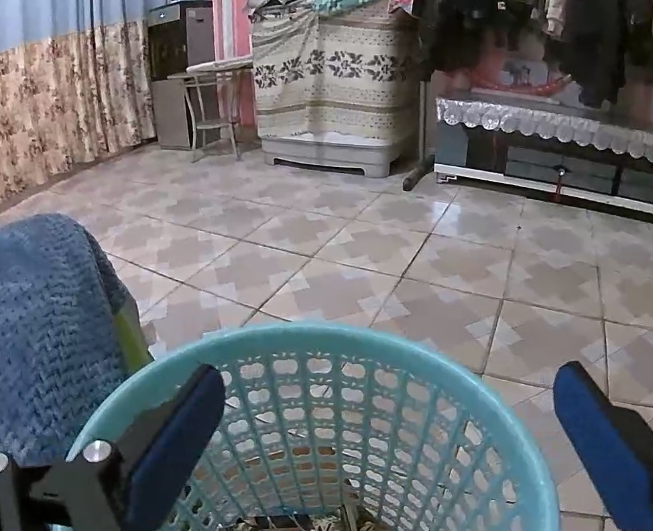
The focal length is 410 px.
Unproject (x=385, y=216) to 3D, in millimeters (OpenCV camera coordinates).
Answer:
(230, -192, 1593)

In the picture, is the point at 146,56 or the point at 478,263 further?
the point at 146,56

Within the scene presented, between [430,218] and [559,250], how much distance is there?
0.512 metres

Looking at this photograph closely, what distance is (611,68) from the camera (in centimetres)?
115.3

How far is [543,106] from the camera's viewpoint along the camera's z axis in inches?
61.55

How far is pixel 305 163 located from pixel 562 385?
82.10 inches

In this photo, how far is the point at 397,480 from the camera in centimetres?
30.3

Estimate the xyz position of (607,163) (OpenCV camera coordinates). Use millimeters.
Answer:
(1205, -437, 1448)

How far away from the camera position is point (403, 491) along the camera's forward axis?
11.90 inches

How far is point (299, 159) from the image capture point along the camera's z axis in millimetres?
2104

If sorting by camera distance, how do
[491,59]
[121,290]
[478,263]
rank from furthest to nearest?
[491,59] → [478,263] → [121,290]

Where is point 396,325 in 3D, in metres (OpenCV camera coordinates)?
(0.178, 0.155, 1.044)

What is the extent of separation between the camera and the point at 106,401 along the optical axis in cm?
21.5

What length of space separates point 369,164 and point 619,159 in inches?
46.26

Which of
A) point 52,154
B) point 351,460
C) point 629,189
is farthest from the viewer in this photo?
point 52,154

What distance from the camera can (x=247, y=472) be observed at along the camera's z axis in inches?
12.15

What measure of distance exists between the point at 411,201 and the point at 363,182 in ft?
1.020

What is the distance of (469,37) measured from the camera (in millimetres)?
1607

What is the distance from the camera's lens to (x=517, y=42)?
1.620m

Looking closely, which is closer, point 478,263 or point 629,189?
point 478,263

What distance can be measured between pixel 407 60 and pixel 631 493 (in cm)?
198.0

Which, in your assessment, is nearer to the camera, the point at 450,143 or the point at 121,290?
the point at 121,290
